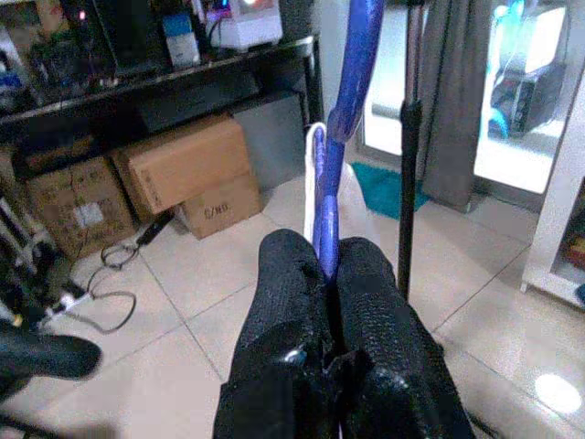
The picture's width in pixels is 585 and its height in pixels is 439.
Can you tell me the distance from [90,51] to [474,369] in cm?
143.0

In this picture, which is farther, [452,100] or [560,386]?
[452,100]

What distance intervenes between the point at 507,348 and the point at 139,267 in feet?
4.030

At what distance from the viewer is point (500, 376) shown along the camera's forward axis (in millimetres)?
883

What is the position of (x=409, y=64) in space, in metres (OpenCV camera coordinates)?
(0.150, -0.194, 0.476)

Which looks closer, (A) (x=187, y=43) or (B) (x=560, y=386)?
(B) (x=560, y=386)

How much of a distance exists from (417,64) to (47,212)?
1425 millimetres

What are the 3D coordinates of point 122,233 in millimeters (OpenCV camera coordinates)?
(-724, 82, 1561)

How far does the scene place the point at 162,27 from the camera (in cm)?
124.6

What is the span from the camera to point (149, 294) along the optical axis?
1.262 m

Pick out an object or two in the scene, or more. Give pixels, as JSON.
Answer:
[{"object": "purple hanger", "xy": [327, 197]}]

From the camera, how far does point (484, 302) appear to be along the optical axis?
1.050 m

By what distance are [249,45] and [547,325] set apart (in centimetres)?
125.3

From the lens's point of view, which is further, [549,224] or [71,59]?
[71,59]

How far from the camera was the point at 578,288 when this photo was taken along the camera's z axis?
2.890 feet

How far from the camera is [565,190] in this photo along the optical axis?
0.846 metres

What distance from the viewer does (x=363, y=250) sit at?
87mm

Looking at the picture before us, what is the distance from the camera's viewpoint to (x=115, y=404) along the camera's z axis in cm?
94.8
